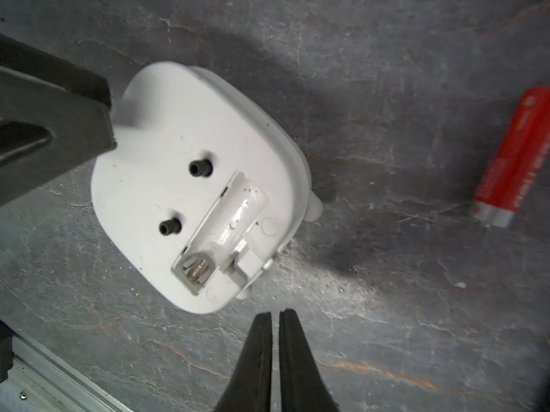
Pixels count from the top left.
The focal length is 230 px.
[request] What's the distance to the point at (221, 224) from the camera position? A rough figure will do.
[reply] Around 10 cm.
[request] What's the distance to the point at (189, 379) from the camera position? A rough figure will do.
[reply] Around 18 cm.
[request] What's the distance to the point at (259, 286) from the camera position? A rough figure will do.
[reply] Around 14 cm.
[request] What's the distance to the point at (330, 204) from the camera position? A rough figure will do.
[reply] Around 12 cm.
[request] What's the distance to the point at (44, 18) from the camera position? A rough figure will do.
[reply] Around 15 cm.
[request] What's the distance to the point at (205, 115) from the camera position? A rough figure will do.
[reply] Around 9 cm.
